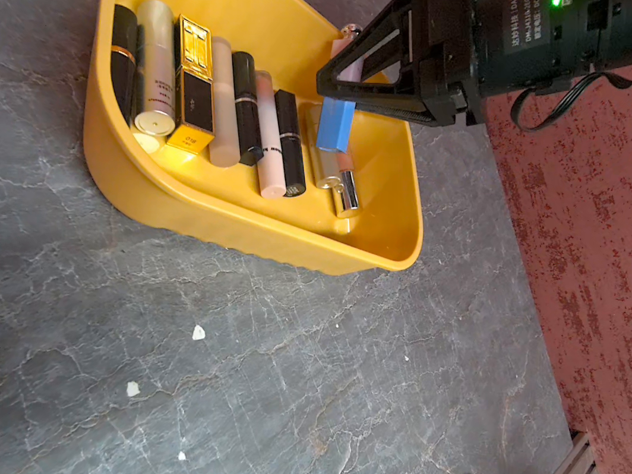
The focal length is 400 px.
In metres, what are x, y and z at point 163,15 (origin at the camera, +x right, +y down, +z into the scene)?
(-0.095, -0.127, 0.251)

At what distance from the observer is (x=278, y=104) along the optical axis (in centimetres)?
31.8

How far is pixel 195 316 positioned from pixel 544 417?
1.822ft

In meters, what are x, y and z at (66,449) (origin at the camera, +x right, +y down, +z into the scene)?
(-0.114, 0.091, 0.162)

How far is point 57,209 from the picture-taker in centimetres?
19.2

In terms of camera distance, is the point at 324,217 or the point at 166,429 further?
the point at 324,217

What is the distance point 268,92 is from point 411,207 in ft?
0.456

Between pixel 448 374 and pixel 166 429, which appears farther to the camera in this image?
pixel 448 374

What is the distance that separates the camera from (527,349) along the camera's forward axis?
1.966ft

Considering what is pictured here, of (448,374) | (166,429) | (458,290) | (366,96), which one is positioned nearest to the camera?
(166,429)

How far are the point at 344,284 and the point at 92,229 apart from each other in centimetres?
20.6

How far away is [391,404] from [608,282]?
510 millimetres

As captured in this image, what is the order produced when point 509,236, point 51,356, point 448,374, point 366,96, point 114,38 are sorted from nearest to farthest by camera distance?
point 51,356
point 114,38
point 366,96
point 448,374
point 509,236

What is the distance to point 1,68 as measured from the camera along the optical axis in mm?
193

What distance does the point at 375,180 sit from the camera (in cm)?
36.1

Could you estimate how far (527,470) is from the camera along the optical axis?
498mm

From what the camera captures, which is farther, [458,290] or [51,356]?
[458,290]

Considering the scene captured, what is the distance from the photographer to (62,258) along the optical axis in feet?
0.609

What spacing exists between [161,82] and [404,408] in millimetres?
307

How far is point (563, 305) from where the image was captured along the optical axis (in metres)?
0.711

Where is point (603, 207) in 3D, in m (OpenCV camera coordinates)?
(0.435, -0.038, 0.686)

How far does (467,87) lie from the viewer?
0.797 feet

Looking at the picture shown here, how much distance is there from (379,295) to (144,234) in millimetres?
226
